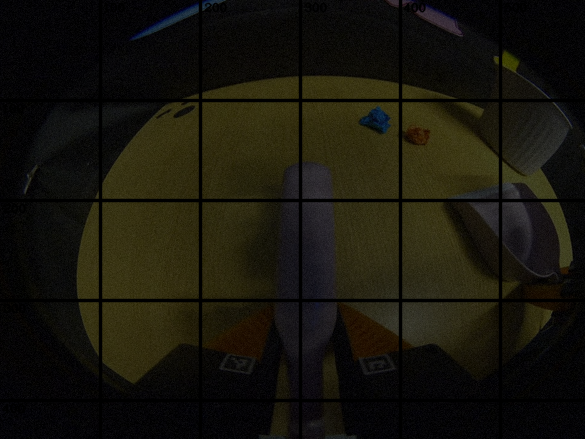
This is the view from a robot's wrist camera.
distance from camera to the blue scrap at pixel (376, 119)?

22.3 cm

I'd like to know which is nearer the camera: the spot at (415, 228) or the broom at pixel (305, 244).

the broom at pixel (305, 244)

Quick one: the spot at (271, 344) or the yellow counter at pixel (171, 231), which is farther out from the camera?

the yellow counter at pixel (171, 231)

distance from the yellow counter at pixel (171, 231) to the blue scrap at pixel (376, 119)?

30.9 cm

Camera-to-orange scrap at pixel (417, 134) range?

20.6 cm

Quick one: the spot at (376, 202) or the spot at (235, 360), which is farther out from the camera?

the spot at (376, 202)

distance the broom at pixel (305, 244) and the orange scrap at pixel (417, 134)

24.0 cm

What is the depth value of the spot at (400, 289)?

13.9 cm

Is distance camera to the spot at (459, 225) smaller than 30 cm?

yep

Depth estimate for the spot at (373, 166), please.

20.2 cm

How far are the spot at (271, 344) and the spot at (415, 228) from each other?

16.8 cm

